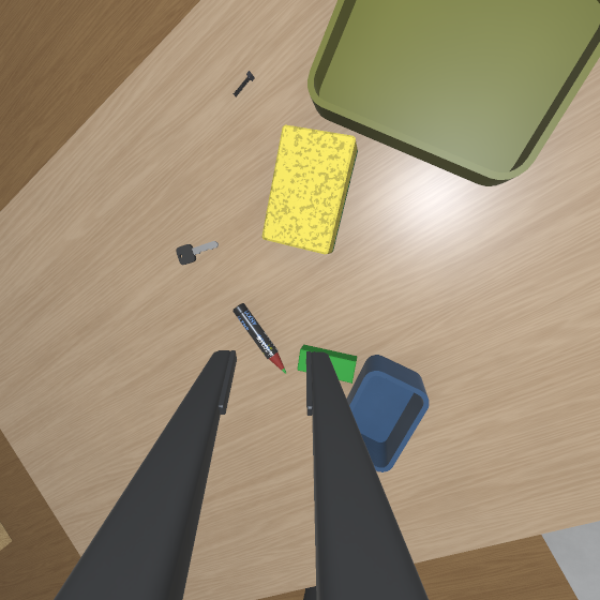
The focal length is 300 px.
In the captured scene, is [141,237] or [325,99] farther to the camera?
[141,237]

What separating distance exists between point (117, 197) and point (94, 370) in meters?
0.237

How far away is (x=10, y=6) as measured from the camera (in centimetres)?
136.9

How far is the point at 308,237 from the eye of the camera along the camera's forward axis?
280 millimetres

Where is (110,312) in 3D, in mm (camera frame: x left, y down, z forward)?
(247, 16, 396)

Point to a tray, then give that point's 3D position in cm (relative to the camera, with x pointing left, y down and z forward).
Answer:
(387, 408), at (-9.4, 11.6, 32.4)

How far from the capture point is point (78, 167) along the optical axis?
0.369m

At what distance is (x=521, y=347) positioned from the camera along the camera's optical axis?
0.935 feet

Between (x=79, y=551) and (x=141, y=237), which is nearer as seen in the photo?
(x=141, y=237)

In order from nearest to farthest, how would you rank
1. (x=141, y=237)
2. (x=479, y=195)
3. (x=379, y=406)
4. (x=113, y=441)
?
(x=479, y=195), (x=379, y=406), (x=141, y=237), (x=113, y=441)

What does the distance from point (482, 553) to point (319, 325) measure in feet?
5.244

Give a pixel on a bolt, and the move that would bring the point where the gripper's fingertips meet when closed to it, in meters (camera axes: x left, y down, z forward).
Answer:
(244, 83), offset (0.044, -0.235, 0.185)

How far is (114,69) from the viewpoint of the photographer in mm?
1300

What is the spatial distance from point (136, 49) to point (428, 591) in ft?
8.811

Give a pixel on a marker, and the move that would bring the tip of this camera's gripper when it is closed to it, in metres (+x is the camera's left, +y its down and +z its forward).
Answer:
[258,335], offset (0.035, 0.019, 0.219)

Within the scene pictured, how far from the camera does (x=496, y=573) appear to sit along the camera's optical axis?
1280mm

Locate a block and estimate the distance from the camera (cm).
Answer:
(338,358), 31.2 cm

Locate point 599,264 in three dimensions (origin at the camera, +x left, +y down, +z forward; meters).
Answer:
(-0.256, -0.031, 0.259)

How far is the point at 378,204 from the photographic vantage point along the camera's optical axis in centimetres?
29.3

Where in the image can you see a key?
(192, 252)

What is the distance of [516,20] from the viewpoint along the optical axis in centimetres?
24.2

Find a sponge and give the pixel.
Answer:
[310,188]

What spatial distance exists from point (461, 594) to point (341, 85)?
6.405 ft
